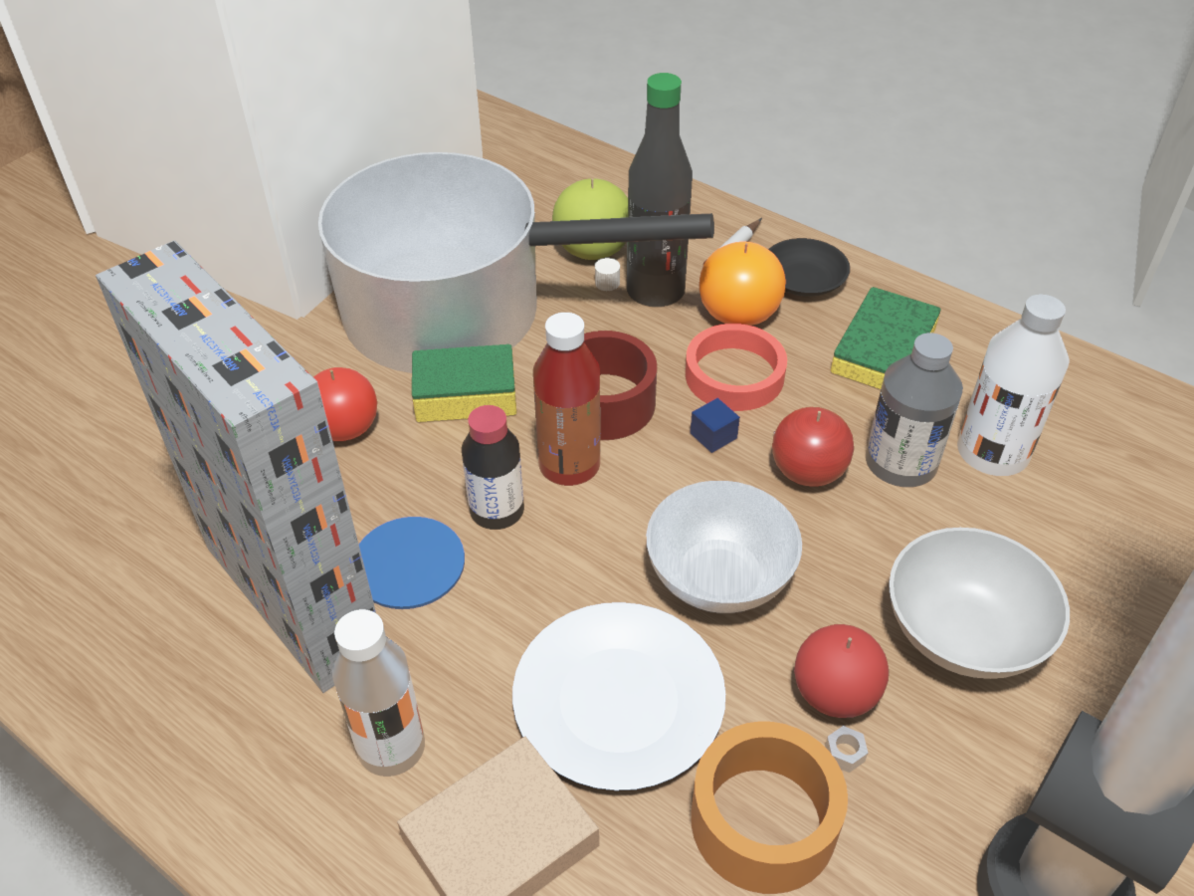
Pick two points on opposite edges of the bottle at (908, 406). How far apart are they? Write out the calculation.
Actual size: about 6.2 cm
Edge pixels: (878, 398), (952, 420)
Size in pixels = sqrt((952 - 878)^2 + (420 - 398)^2) = 77 px
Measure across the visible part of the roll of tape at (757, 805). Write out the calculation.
Actual size: about 9.7 cm
Edge pixels: (694, 793), (843, 822)
Size in pixels = sqrt((843 - 694)^2 + (822 - 793)^2) = 152 px
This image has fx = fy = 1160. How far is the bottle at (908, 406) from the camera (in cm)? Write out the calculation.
Distance = focal length * actual size / size in pixels = 1160 * 6.2 / 77 = 93.4 cm
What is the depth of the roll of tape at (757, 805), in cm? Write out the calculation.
Distance = focal length * actual size / size in pixels = 1160 * 9.7 / 152 = 74.0 cm
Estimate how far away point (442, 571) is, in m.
0.934
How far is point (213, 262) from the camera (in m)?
1.160
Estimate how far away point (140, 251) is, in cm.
121.9
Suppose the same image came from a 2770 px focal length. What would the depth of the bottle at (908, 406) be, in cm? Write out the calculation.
Distance = focal length * actual size / size in pixels = 2770 * 6.2 / 77 = 223.0 cm
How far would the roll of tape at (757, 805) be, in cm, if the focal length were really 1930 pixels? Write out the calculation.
Distance = focal length * actual size / size in pixels = 1930 * 9.7 / 152 = 123.2 cm
